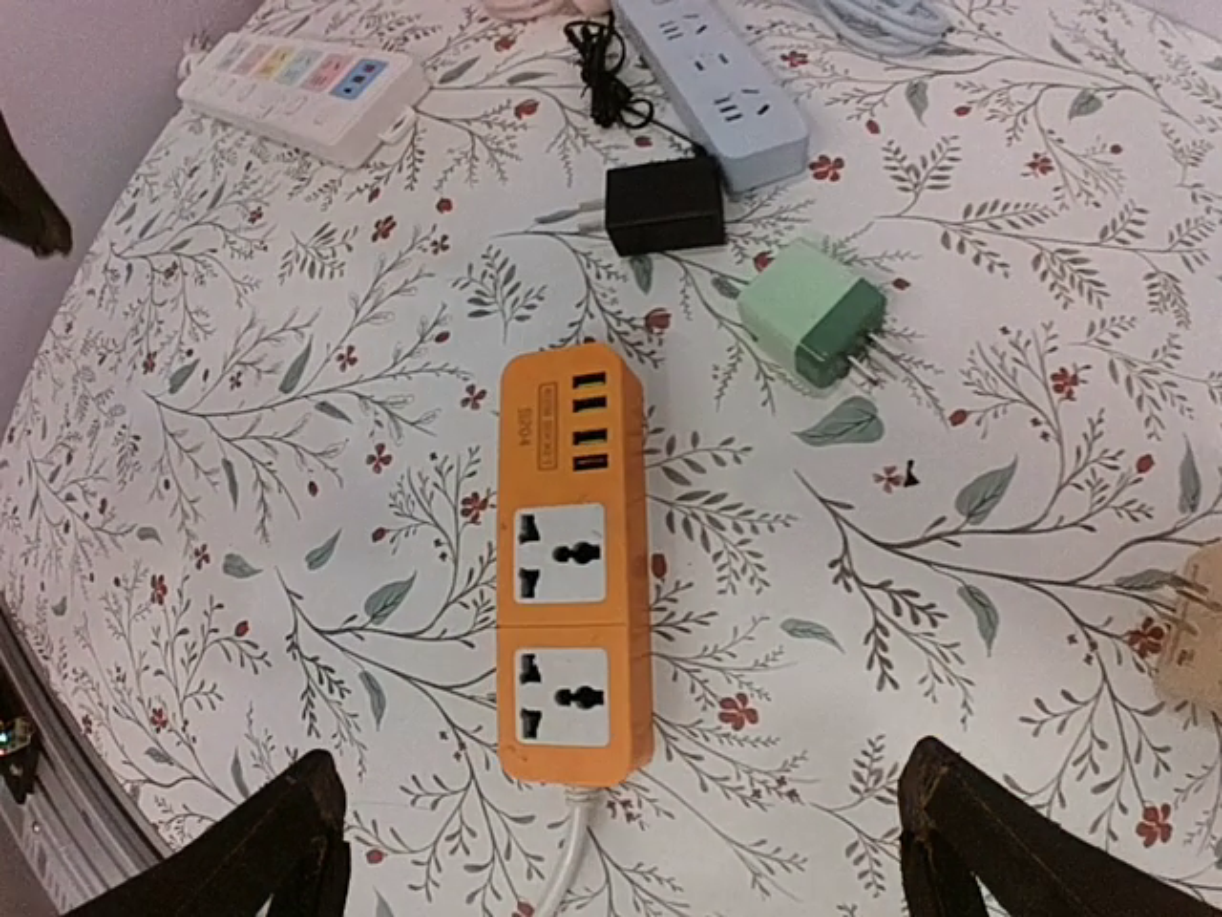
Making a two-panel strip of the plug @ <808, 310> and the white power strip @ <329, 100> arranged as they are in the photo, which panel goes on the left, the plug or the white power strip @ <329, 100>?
the white power strip
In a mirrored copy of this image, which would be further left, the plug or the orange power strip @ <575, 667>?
the plug
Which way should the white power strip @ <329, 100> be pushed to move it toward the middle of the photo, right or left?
right
